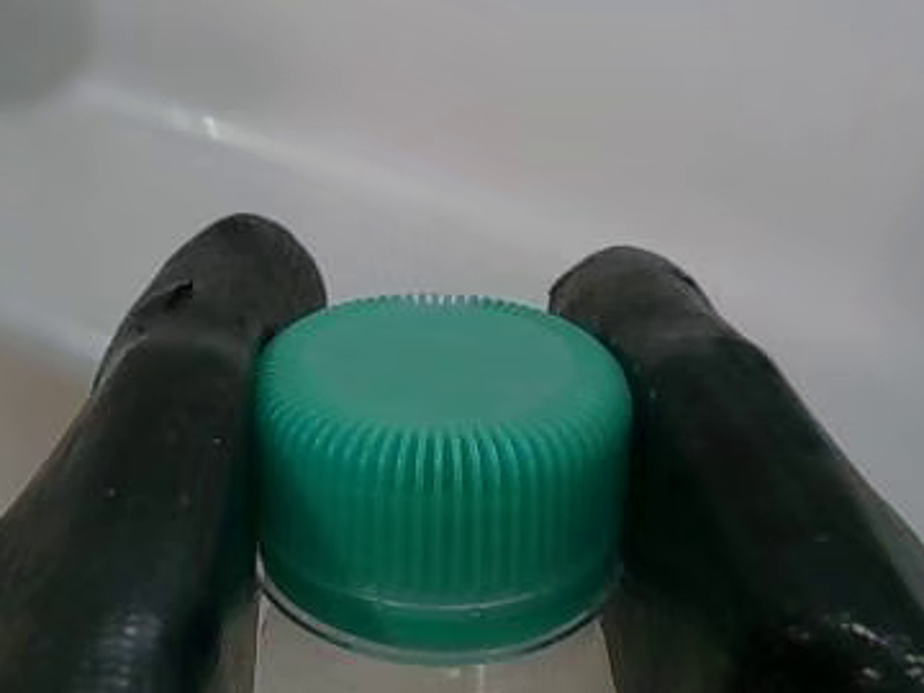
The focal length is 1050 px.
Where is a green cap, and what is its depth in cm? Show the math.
Pixel: (445, 435)
Opposite edges: (263, 476), (624, 476)
Size in the image = 624 - 263 = 361 px
Physical size: about 2.5 cm
Depth = focal length * physical size / size in the image = 1050 * 2.5 / 361 = 7.3 cm
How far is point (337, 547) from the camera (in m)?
0.070
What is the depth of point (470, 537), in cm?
6.9
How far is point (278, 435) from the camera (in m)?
0.072
